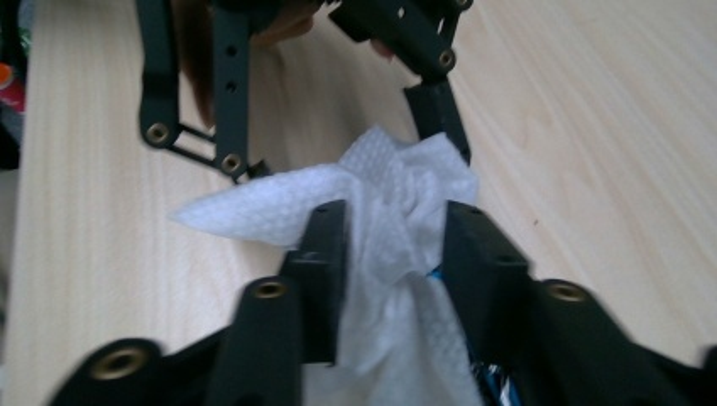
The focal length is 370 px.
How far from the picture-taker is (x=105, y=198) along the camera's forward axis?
16.2 centimetres

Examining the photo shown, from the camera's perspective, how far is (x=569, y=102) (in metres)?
0.206

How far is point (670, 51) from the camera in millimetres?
231

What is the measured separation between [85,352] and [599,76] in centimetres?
28.8

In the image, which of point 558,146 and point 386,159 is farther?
point 558,146

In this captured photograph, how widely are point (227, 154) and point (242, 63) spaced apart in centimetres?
2.8

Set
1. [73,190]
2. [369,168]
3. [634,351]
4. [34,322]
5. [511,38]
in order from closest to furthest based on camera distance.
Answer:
[634,351]
[369,168]
[34,322]
[73,190]
[511,38]

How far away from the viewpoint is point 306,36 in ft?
0.709

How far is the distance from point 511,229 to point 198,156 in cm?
13.4

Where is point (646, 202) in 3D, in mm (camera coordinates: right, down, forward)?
(142, 0, 179)

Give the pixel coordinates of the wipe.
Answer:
[389,203]

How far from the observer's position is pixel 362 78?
204 millimetres

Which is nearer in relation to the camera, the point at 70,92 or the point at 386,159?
the point at 386,159

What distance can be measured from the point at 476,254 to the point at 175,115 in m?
0.091

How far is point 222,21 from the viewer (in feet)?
0.347

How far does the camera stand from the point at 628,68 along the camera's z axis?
22.2 centimetres

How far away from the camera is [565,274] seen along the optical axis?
159mm

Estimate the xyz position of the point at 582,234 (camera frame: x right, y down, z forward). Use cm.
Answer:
(10.4, 1.5, 16.9)
